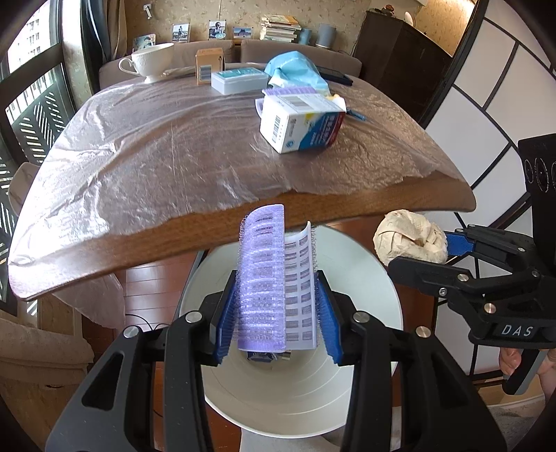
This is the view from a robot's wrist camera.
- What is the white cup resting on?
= The white cup is on the far left part of the brown tabletop.
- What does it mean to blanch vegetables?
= Boil them briefly, then cool them in ice water.
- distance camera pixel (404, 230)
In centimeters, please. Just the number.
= 11.3
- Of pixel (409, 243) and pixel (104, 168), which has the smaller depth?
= pixel (409, 243)
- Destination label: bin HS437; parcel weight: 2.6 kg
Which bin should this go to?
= Bin HS437
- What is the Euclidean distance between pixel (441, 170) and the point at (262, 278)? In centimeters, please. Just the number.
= 32.5
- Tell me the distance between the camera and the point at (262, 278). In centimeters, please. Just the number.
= 10.0
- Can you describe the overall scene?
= A shiny brown table with a curved edge holds a white cup, several small boxes and a crumpled blue item. In front of it, two hands in dark sleeves hold a purple and white object above a round, pale surface. A black device reaches in from the right, with a cream-coloured lump near its tip.
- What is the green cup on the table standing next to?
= The cup on the table is white, not green, and it stands near a small brown box.
